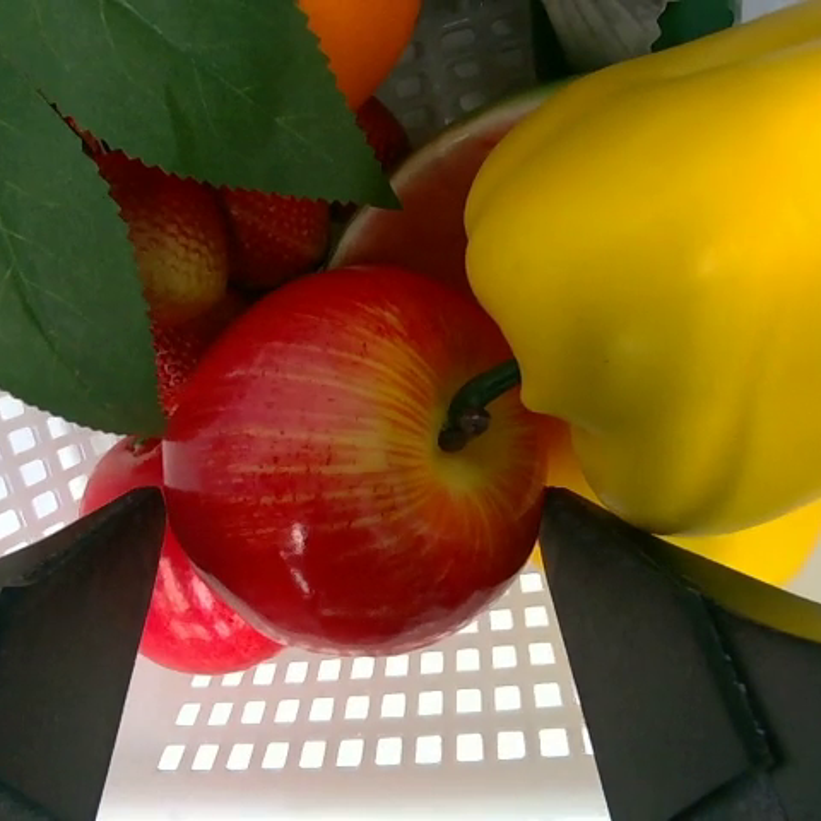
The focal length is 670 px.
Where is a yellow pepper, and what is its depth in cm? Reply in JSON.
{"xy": [691, 257], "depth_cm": 8.3}
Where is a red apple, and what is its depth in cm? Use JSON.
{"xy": [315, 445], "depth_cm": 11.5}
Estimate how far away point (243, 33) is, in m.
0.10
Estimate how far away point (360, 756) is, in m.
0.17
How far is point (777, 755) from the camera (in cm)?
6.6
